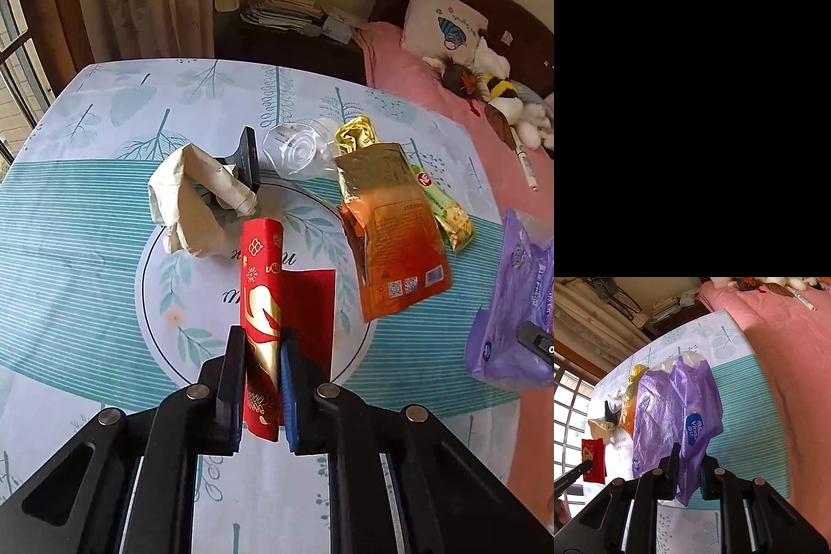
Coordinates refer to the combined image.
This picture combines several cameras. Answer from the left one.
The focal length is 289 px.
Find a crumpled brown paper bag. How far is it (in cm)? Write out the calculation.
Location: (191, 207)
Edge pixels: (165, 247), (225, 167)
Span in the image = √((225 − 165)² + (247 − 167)²) = 100 px
Actual span ≈ 7.6 cm
Depth = focal length × actual span ÷ span in the image = 289 × 7.6 ÷ 100 = 22.0 cm
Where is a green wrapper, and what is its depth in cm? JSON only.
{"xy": [442, 207], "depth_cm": 26.9}
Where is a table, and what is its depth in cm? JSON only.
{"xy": [59, 273], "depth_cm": 22.3}
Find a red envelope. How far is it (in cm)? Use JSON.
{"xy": [263, 282], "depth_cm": 12.2}
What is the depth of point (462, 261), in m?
0.27
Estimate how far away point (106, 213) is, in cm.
24.9
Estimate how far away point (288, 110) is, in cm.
32.1
